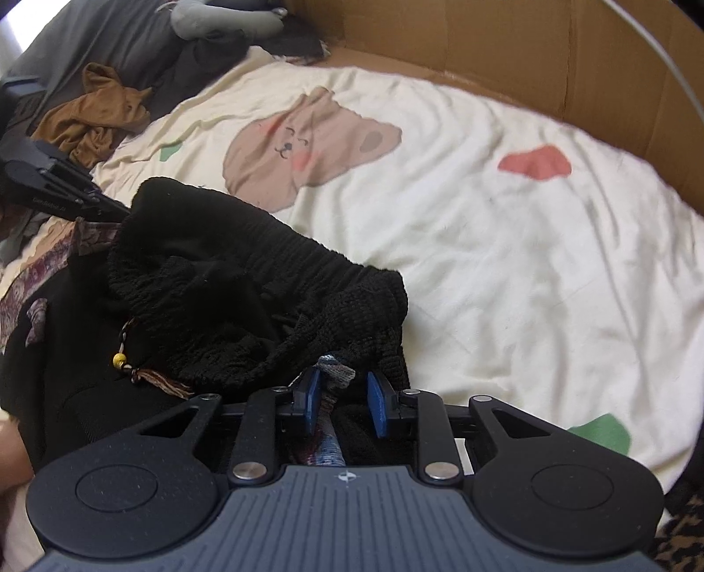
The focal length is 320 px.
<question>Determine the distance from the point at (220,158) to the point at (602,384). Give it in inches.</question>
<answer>Roughly 16.3 inches.</answer>
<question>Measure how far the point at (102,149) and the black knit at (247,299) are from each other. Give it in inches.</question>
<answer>Roughly 20.2 inches.</answer>
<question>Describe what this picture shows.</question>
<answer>A dark gripper is in front of a bunched-up black knitted item and other dark fabric, lying on a pale cloth printed with a smiling animal face and coloured patches, with brown cardboard behind.</answer>
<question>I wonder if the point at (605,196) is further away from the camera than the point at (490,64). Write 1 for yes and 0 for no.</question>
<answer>0</answer>
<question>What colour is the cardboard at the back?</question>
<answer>The cardboard is brown.</answer>
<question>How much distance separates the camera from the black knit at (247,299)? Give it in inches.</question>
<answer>Roughly 6.4 inches.</answer>
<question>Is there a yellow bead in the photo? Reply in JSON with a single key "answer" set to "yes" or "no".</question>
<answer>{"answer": "yes"}</answer>
